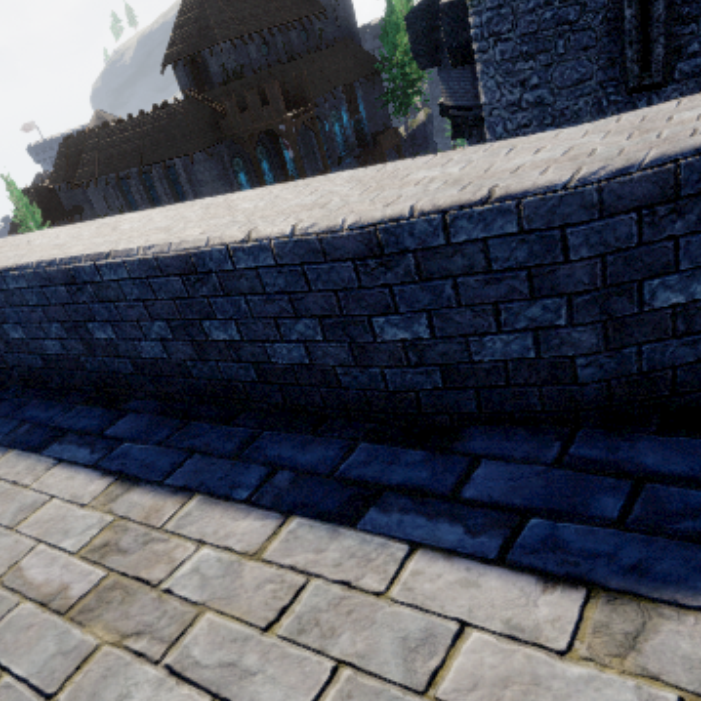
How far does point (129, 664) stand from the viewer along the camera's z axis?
2.10 m

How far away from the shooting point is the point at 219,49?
52906mm

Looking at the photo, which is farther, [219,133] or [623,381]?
[219,133]

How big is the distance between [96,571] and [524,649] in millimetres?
1892

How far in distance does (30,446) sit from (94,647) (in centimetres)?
228

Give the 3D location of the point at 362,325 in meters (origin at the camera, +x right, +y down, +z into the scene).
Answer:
(0.05, -0.10, 2.89)

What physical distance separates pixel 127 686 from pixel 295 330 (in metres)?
1.76

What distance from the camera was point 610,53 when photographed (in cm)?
1617

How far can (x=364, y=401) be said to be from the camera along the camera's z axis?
10.3ft

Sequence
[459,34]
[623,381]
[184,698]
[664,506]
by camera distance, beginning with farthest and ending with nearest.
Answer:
[459,34]
[623,381]
[664,506]
[184,698]

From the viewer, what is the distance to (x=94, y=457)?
368cm

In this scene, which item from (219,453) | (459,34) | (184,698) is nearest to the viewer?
(184,698)

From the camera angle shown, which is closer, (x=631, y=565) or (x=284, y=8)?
(x=631, y=565)

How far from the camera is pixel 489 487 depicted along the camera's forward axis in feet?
8.20

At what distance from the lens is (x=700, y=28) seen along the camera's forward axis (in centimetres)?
1511

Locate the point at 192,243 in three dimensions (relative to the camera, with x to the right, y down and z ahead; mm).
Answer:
(-817, -527, 3265)

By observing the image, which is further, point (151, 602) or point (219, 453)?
point (219, 453)

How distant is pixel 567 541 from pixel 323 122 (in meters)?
60.4

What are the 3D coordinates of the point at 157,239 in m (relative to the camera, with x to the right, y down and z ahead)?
(-1.09, -0.60, 3.56)

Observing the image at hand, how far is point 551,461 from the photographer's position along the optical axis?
8.41ft

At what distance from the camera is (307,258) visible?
113 inches

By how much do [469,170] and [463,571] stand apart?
5.48 ft

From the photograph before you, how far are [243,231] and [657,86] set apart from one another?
51.9ft
